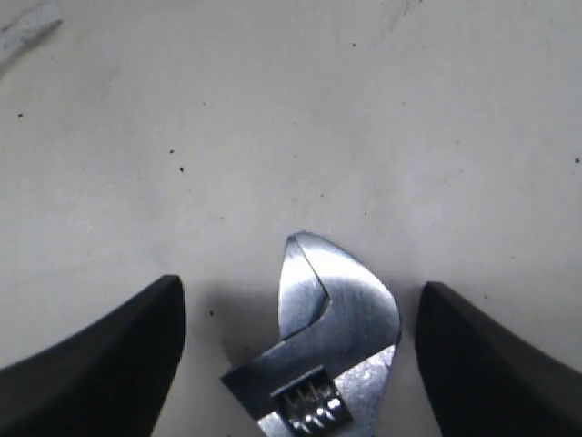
(1) The point at (76, 19) or the point at (273, 302): which one is nearer the camera?
Solution: point at (273, 302)
(2) The wrench at (338, 341) from the point at (76, 19), distance? In inches, please. Just the number.
Solution: 5.3
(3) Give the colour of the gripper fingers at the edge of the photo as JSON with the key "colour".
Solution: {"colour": "black"}
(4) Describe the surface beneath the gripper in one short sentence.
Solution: It is a flat, pale grey or white surface with small dark specks.
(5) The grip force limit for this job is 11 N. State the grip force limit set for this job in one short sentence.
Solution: The grip force limit is 11 N.
(6) Estimate how far from the lens the wrench at (338, 341) is. In inches, please. Just the number.
Solution: 4.6
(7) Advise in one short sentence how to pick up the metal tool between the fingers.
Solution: Close the fingers firmly on opposite sides of the tool so that the smooth metal doesn't slip.
(8) Depth to the table at (273, 109), please. In inches, please. Just the number.
Solution: 5.4
